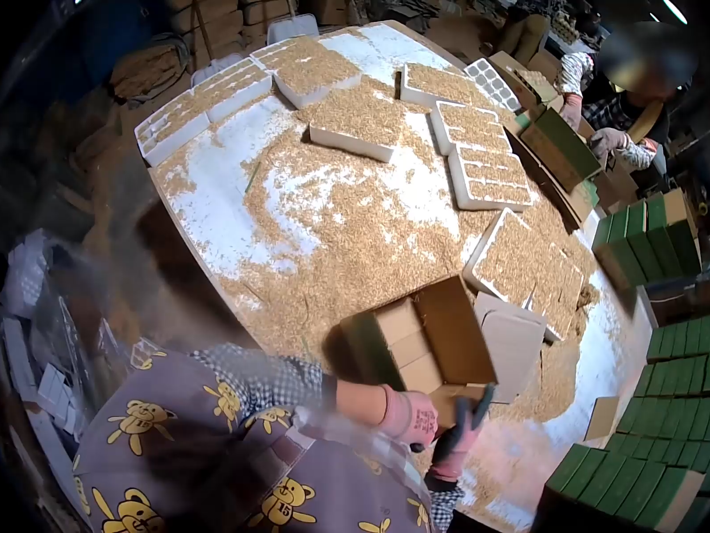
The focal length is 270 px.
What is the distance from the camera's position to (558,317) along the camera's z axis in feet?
1.937

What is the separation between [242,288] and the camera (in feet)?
1.975

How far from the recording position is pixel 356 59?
0.811 m

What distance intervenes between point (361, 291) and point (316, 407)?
0.342 metres

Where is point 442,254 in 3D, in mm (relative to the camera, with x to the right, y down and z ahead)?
(221, -30, 663)

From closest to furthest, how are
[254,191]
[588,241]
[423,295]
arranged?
[423,295]
[254,191]
[588,241]

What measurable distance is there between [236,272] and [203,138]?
455 millimetres

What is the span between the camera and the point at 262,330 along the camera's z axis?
0.571 metres

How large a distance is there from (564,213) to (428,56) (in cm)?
84.3

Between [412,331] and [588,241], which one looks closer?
[412,331]

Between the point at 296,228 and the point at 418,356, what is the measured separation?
0.420 metres

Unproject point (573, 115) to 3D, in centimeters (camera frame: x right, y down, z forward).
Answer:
(70.0, -49.8, 56.4)

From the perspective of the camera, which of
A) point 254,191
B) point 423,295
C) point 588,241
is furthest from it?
point 588,241

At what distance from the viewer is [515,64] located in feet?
3.756

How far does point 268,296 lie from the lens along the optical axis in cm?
60.0

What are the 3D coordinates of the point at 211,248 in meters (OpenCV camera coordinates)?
(-0.361, -0.044, 0.613)

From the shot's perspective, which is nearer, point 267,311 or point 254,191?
point 267,311

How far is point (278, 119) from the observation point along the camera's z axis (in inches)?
28.08

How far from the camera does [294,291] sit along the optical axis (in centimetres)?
59.7

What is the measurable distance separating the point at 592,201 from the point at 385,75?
3.018 ft

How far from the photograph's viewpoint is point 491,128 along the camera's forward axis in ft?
2.326

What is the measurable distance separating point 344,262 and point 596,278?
0.921 m

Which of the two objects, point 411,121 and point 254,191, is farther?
point 411,121
